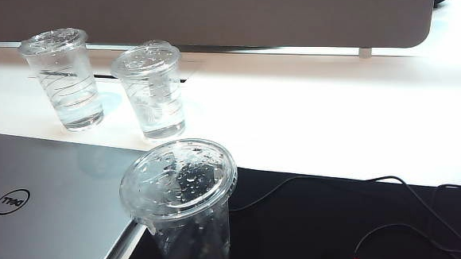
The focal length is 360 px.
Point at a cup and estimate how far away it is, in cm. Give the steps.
Pixel: (54, 52)
Opposite edges: (47, 31), (89, 126)
Size in pixels = √((89 - 47)² + (126 - 31)²) = 104 px
True size ≈ 15.8 cm
Distance = focal length × true size / size in pixels = 360 × 15.8 / 104 = 54.7 cm
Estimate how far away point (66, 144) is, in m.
0.515
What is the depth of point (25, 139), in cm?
53.9
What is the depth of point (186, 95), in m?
0.643
